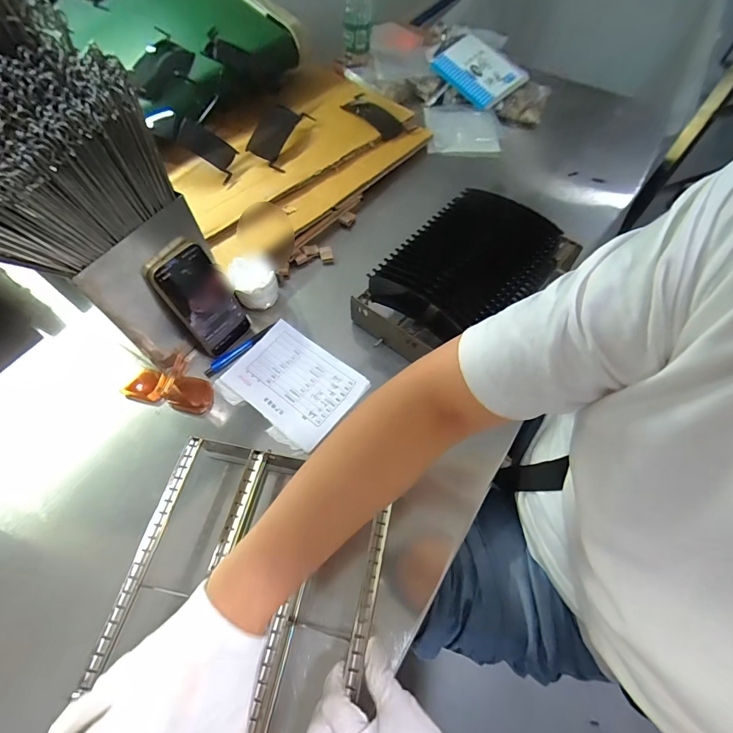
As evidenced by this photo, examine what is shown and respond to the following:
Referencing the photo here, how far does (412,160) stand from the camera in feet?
2.629

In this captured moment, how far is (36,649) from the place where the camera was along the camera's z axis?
53.2cm

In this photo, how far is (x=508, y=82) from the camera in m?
0.871

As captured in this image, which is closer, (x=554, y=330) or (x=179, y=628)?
(x=554, y=330)

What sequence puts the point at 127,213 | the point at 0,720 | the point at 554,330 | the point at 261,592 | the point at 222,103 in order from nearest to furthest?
the point at 554,330 < the point at 261,592 < the point at 127,213 < the point at 0,720 < the point at 222,103

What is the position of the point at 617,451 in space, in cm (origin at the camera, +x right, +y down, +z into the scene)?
(16.0, 5.4, 24.5)

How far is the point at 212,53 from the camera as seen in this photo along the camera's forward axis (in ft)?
2.832

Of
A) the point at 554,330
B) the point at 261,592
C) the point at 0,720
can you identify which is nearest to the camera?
the point at 554,330

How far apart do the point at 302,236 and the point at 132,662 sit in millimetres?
588

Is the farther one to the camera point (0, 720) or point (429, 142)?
point (429, 142)

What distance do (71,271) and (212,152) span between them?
503 millimetres

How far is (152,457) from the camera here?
50.4 cm

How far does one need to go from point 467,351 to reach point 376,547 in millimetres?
227

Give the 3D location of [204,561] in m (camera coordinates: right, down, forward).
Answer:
(-0.194, 0.234, 0.463)

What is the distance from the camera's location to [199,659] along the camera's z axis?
0.278 m

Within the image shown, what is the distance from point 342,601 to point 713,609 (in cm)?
31.9

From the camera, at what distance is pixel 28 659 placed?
52.2 cm

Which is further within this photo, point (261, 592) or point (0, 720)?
point (0, 720)

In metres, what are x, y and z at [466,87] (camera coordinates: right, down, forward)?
(0.227, -0.633, 0.872)

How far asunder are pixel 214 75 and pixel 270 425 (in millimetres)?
680

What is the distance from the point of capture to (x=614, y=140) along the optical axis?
106.0cm

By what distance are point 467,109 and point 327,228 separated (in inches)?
19.13

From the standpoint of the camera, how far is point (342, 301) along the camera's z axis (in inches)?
26.27
